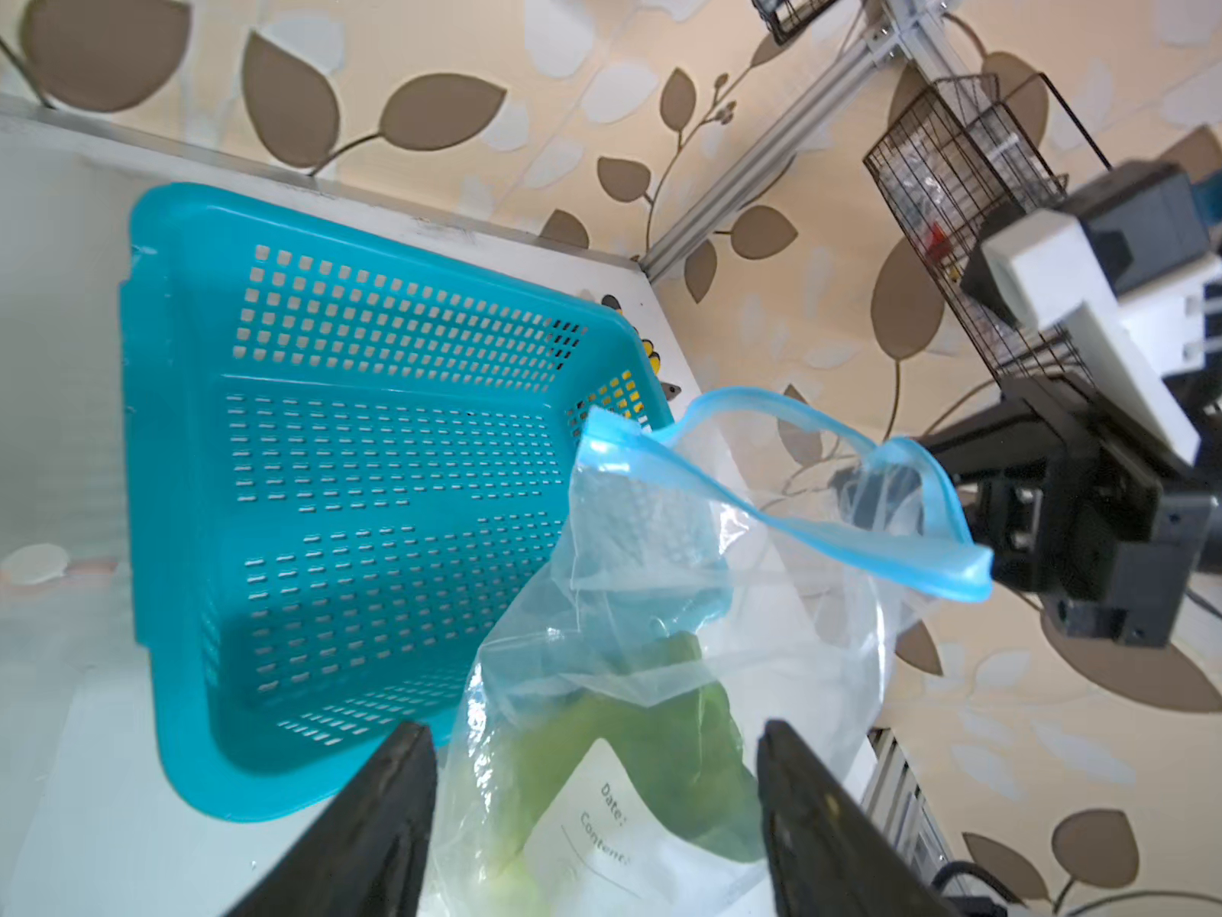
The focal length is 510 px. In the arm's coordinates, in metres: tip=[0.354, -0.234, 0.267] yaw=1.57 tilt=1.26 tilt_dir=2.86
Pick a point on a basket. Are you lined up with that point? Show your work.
Basket: at (361, 390)
Where the gripper would land, going straight down: (251, 840)
Gap right in the picture ≈ -0.027 m, ignoring height (the point only appears right of the landing spot because of the viewpoint)
Gap up in the picture ≈ 0.252 m
Picture right, in the arm's axes = (cos(yaw), sin(yaw)) = (cos(1.57), sin(1.57)) = (0.001, 1.000)
Picture up, in the arm's axes = (-sin(yaw), cos(yaw)) = (-1.000, 0.001)
Move = gap right · picture right + gap up · picture up = -0.027 · (0.001, 1.000) + 0.252 · (-1.000, 0.001) = (-0.252, -0.027) m
New position = tip + move = (0.354, -0.234) + (-0.252, -0.027) = (0.102, -0.261) m
Length of the move = √((-0.252)² + (-0.027)²) = 0.253 m
Lined up (within 0.02 m)? 0.253 ≥ 0.02, so no
